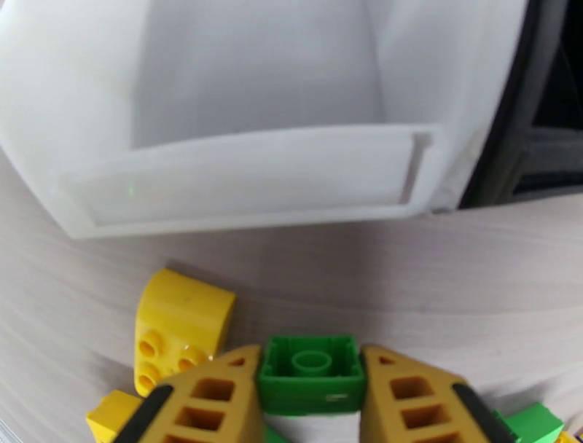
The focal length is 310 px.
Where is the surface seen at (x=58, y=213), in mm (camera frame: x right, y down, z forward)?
(-75, 0, 68)

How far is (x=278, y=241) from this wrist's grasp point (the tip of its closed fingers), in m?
0.044

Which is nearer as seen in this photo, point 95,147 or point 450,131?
point 450,131

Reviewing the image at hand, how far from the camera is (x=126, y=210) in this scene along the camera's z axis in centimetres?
7.0

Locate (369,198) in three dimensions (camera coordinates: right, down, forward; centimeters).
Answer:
(1.5, -0.3, 7.1)

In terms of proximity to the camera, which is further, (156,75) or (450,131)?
(156,75)

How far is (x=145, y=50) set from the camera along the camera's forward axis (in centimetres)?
10.3

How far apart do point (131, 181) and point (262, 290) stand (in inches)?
2.47

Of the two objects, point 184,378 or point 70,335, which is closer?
point 184,378

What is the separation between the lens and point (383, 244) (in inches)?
4.23

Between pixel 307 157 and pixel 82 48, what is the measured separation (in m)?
0.084

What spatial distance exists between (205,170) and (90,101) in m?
0.057

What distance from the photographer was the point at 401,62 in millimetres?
78

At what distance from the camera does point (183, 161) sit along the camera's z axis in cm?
6.3

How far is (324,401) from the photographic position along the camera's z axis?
7.8 cm

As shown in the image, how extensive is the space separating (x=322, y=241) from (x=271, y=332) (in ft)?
0.132

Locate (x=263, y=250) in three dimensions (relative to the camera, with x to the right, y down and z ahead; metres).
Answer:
(-0.015, 0.014, 0.108)

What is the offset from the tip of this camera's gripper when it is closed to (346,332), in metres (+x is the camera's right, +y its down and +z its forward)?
(0.013, -0.003, 0.019)

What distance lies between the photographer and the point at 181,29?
0.103m

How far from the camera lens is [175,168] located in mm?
64

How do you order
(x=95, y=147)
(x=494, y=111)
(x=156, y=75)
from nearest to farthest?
(x=494, y=111) < (x=95, y=147) < (x=156, y=75)

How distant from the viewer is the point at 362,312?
10.8 cm

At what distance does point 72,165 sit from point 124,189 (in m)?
0.019

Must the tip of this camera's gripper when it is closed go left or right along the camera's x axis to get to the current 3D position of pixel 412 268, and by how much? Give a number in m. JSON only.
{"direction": "right", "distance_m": 0.037}

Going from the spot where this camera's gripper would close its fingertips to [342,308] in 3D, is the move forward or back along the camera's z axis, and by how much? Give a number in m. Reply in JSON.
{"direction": "forward", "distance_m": 0.018}

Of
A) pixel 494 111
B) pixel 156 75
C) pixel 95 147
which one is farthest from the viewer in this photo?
pixel 156 75

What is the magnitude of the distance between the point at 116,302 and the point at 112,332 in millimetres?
17
